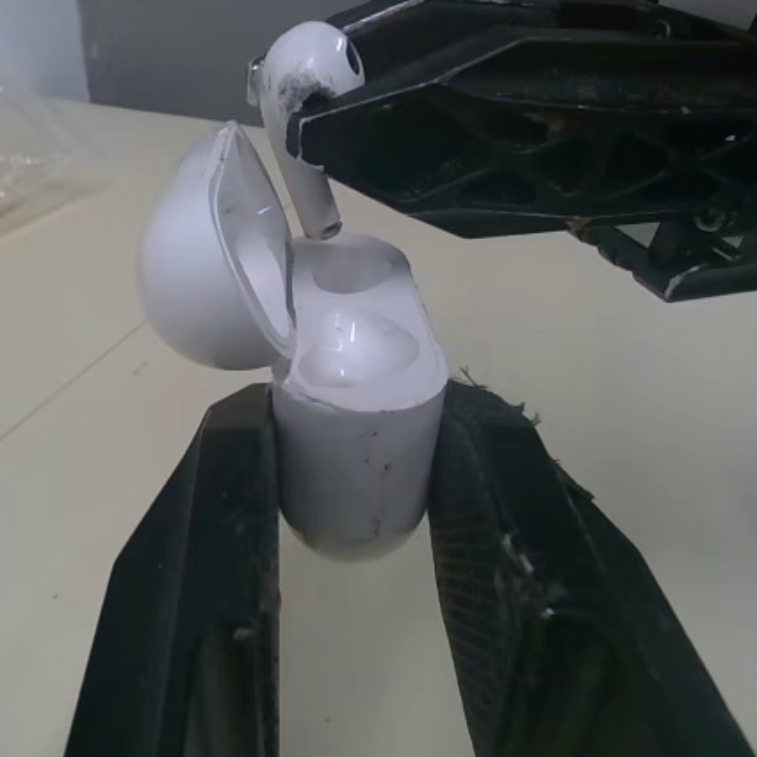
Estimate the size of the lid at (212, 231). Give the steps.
Actual size ~ 2.9 cm
Edges: (208, 137), (220, 368)
Apparent size = sqrt((220 - 208)**2 + (368 - 137)**2) = 231 px
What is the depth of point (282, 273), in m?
0.087
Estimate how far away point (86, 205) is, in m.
0.516
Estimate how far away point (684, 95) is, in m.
0.093
